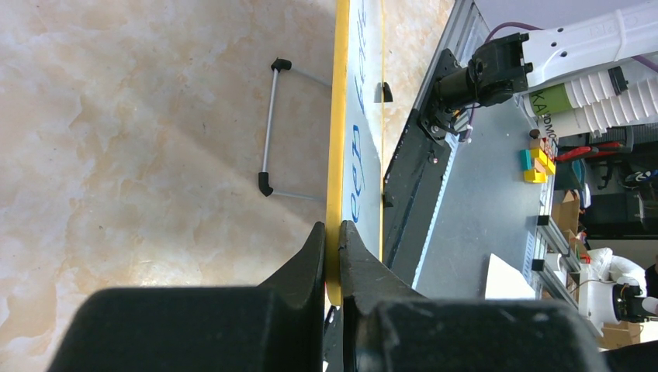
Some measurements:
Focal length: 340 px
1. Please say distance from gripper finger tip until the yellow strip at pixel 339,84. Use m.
0.065 meters
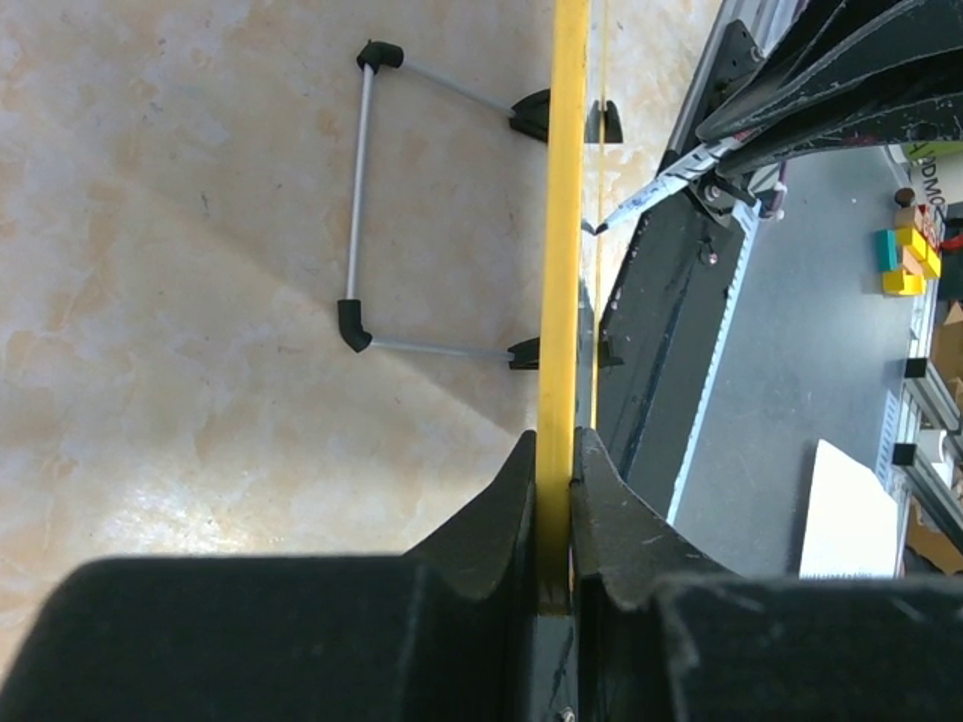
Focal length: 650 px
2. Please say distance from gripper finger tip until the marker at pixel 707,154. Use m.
0.168 meters
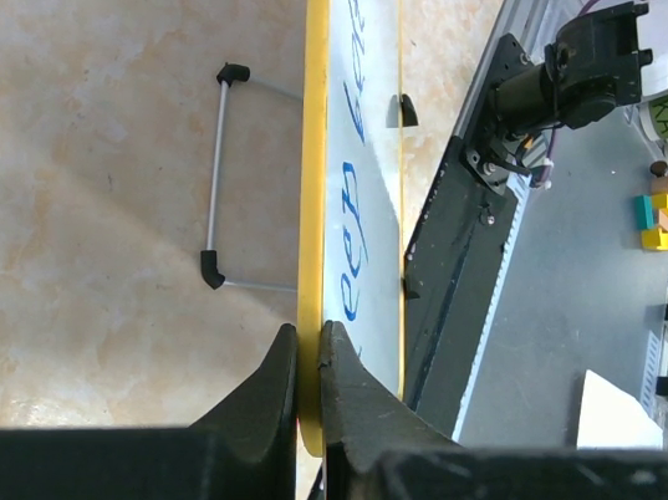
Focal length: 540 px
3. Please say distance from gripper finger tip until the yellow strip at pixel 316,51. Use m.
0.082 meters
